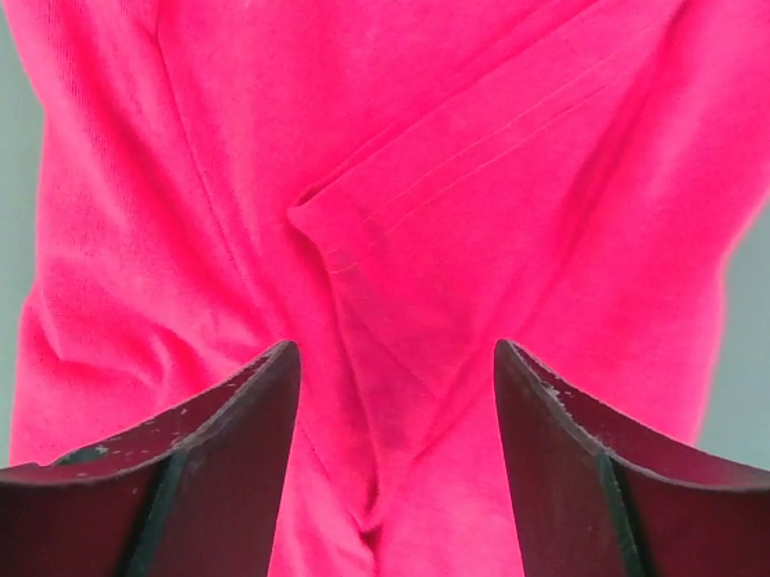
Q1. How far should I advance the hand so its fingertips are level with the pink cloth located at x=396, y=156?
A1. 2.0 inches

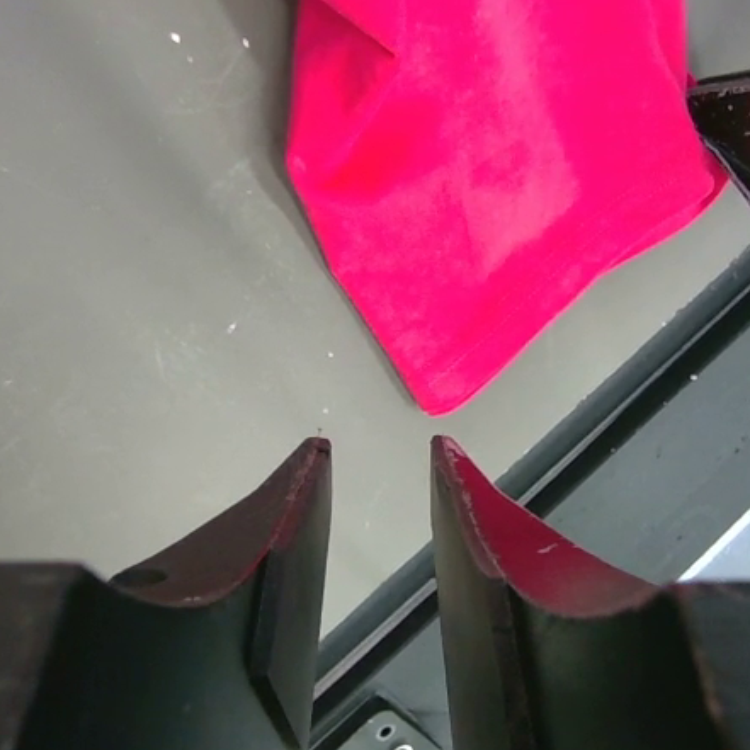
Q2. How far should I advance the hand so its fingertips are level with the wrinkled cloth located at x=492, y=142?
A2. 5.2 inches

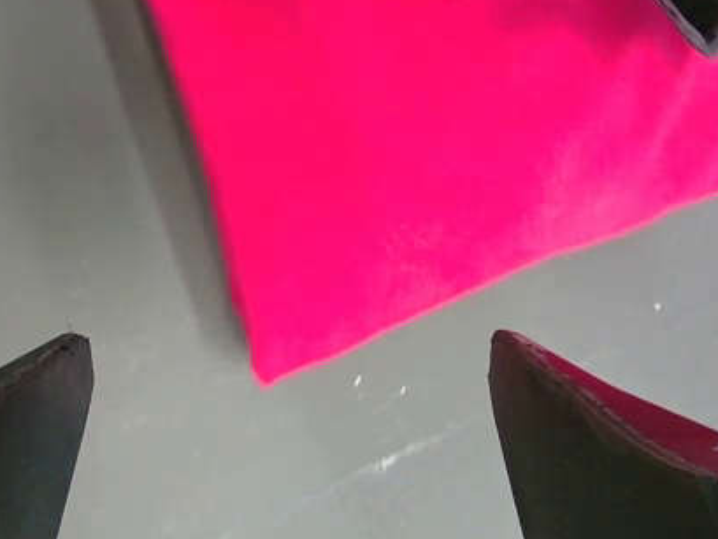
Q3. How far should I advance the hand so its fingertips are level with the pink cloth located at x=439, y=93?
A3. 3.2 inches

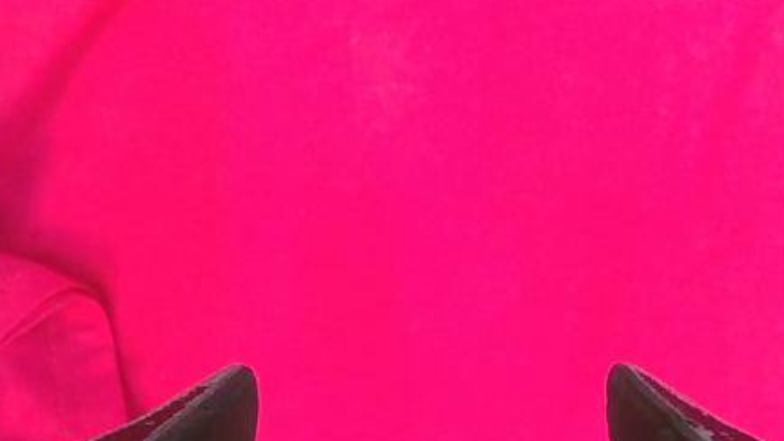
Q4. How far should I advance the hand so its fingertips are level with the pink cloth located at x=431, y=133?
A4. 6.3 inches

